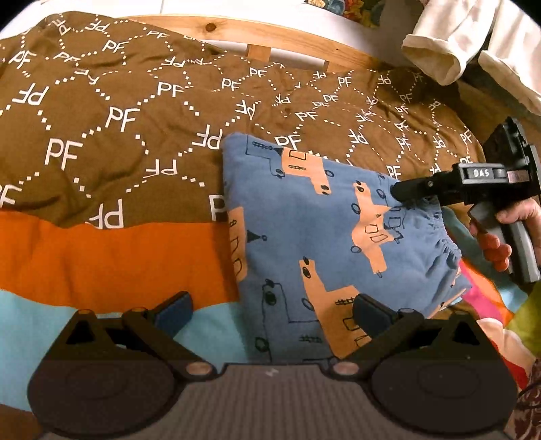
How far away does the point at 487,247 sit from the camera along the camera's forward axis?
209mm

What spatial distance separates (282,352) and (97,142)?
0.710 feet

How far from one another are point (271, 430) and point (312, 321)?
0.353ft

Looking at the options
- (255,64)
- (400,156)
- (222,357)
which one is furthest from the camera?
(255,64)

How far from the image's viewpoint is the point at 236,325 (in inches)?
5.45

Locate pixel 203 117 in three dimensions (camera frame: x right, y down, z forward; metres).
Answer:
(-0.076, -0.124, 0.243)

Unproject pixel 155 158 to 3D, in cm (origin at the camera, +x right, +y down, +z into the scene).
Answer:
(-11.2, -7.1, 21.2)

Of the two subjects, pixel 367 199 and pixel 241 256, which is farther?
pixel 367 199

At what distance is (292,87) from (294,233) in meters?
0.369

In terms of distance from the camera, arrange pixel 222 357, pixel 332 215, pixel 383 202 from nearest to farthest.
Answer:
pixel 222 357
pixel 332 215
pixel 383 202

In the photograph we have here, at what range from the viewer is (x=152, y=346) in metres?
0.067

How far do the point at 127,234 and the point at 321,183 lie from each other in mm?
162

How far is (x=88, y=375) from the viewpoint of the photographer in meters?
0.044

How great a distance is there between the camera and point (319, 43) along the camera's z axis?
0.426m

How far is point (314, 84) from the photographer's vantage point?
0.422 m

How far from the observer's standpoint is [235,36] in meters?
0.369

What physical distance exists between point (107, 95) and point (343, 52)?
0.511m

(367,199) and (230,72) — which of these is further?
(230,72)

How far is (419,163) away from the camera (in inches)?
13.30

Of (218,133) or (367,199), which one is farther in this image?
(218,133)

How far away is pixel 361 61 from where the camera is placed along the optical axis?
1.564 ft

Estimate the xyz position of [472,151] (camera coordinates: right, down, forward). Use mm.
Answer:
(389, -160, 355)

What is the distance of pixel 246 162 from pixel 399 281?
6.08 inches
